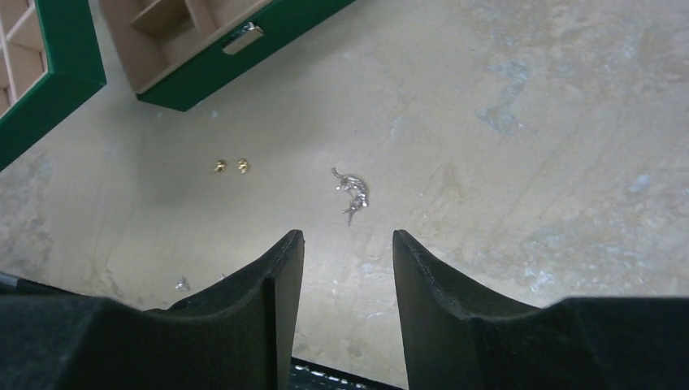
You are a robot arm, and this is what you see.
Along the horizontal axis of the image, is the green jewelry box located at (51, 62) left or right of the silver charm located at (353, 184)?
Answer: left
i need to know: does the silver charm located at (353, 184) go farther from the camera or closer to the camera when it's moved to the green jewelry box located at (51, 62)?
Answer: closer
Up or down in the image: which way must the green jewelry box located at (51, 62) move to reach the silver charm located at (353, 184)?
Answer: down
